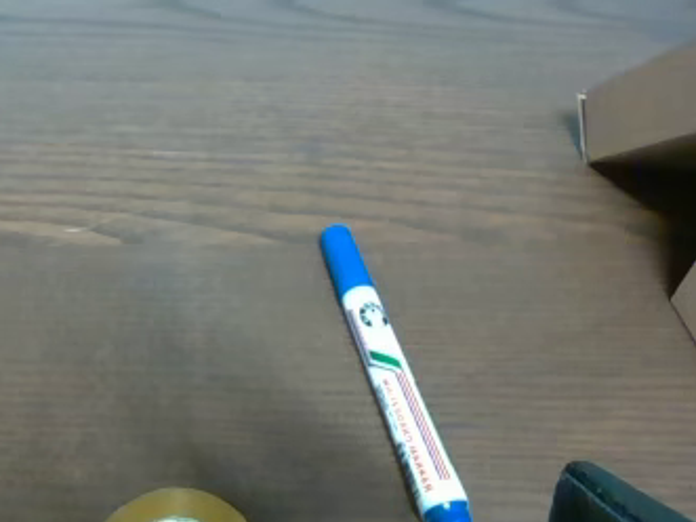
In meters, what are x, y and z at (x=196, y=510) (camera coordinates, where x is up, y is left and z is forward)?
(-0.079, 0.048, 0.213)

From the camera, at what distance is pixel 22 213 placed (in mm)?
316

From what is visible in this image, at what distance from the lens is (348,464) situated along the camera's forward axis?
25.1 centimetres

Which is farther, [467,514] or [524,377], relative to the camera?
[524,377]

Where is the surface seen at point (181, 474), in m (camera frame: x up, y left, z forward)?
(-0.076, 0.060, 0.238)

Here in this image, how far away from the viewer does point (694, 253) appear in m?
0.35

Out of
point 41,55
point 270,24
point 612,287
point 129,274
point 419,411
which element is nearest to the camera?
point 419,411

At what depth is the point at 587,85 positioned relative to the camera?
44.8 centimetres

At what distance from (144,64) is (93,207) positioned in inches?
5.38

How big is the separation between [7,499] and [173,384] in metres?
0.07

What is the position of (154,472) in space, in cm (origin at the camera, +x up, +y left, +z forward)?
(-7.6, 6.9, 23.7)

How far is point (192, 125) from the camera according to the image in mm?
379

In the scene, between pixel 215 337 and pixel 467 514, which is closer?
pixel 467 514

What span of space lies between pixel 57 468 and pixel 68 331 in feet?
0.20

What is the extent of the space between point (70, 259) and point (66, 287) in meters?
0.02

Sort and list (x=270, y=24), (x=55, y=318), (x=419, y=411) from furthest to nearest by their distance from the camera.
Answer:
1. (x=270, y=24)
2. (x=55, y=318)
3. (x=419, y=411)

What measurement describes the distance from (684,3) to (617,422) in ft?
1.27

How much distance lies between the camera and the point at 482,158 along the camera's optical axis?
15.19 inches

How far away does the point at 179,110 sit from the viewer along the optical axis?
387 mm

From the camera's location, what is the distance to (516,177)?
0.38 metres

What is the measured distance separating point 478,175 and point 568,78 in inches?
4.84

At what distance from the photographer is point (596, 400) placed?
0.936 feet

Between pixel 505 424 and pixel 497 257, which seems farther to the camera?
pixel 497 257
